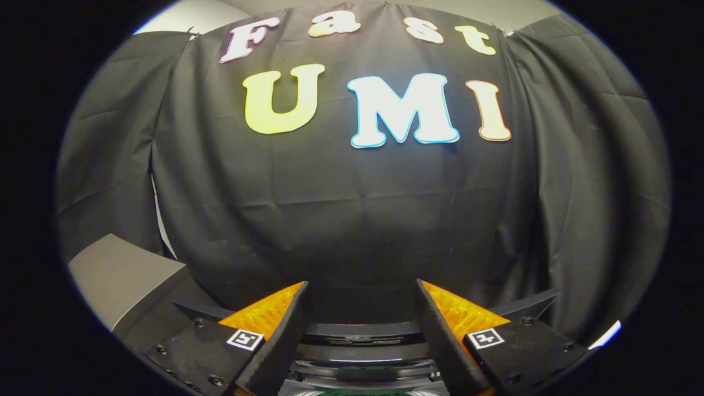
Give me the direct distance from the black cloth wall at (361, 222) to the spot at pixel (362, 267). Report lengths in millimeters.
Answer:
approx. 205 mm
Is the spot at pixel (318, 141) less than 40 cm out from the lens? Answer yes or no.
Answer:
no
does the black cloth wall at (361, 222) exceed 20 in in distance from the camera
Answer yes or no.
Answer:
yes
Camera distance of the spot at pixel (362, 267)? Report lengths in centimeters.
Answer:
approx. 75.4 cm
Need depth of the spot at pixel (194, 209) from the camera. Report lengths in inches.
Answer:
approx. 28.5 in
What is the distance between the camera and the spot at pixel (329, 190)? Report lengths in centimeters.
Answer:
approx. 72.1 cm
